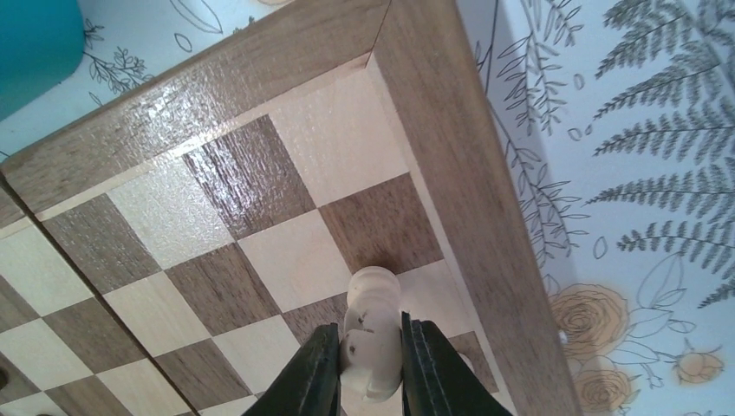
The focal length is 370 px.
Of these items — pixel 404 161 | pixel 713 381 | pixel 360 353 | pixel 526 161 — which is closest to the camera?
pixel 360 353

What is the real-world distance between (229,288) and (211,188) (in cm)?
3.6

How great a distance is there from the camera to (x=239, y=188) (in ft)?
0.368

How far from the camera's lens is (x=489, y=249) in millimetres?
114

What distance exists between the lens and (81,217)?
0.120m

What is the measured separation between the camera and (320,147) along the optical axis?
10.6cm

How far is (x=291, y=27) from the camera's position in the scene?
94mm

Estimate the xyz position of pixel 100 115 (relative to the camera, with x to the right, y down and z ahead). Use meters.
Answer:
(-0.078, -0.028, 0.106)

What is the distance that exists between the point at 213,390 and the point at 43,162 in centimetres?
10.0

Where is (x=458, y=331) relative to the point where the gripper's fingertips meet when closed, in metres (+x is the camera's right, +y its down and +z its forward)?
(0.029, 0.007, 0.032)

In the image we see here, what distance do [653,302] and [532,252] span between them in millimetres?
73

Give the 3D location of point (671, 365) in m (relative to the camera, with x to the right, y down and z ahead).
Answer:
(0.129, 0.066, 0.157)

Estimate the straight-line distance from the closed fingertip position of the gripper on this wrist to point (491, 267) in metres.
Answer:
0.046

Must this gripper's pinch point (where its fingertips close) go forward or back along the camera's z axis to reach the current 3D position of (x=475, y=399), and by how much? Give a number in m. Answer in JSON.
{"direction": "back", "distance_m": 0.038}

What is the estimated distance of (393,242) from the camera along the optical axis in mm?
116

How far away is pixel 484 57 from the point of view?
11.6cm

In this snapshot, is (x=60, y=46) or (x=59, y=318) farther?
(x=59, y=318)

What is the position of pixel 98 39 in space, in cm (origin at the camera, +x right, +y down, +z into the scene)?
(-9.0, -5.7, 12.2)

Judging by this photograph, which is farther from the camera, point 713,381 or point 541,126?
point 713,381

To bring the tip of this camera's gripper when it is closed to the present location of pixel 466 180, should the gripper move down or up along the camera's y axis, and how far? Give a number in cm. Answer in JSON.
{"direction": "up", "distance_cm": 4.3}

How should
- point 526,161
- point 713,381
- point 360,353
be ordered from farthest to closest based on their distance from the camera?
1. point 713,381
2. point 526,161
3. point 360,353

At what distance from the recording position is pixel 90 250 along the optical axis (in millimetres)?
125

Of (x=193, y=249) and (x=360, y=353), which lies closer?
(x=360, y=353)

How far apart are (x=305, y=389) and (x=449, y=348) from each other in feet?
0.099

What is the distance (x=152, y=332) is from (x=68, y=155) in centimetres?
6.8

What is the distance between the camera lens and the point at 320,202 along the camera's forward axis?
0.112 m

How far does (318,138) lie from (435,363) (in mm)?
66
